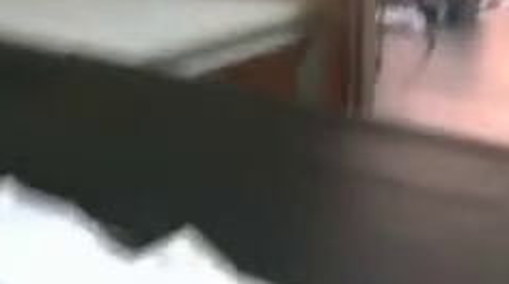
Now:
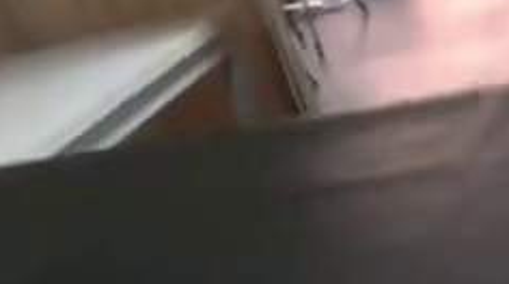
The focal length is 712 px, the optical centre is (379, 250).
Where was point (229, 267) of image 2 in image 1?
[286, 209]
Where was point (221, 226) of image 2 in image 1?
[285, 175]
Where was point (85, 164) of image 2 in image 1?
[168, 84]
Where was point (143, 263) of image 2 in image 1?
[212, 179]
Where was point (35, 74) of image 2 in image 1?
out of view
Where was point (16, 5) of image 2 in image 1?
out of view
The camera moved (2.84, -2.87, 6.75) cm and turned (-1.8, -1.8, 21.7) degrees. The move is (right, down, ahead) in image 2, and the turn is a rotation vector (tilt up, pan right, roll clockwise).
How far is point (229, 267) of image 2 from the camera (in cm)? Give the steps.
In image 1: (286, 209)
Lens distortion: small
With the camera's turn undone = (286, 209) rotated by (1.8, 1.8, -21.7) degrees = (295, 220)
Parallax in x = 295 - 229 = 66 px
Pixels from centre = 295 - 379 = -84 px
Depth = (focal length * move right - pixels from centre * move ahead) / parallax = (712 * 2.84 - (-84) * 6.75) / 66 = (2022.08 - (-567)) / 66 = 2589.08 / 66 = 39.2 cm
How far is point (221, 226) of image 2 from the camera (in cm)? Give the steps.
In image 1: (285, 175)
Lens distortion: small
With the camera's turn undone = (285, 175) rotated by (1.8, 1.8, -21.7) degrees = (282, 189)
Parallax in x = 282 - 221 = 61 px
Pixels from centre = 282 - 379 = -97 px
Depth = (focal length * move right - pixels from centre * move ahead) / parallax = (712 * 2.84 - (-97) * 6.75) / 61 = (2022.08 - (-654.75)) / 61 = 2676.83 / 61 = 43.9 cm
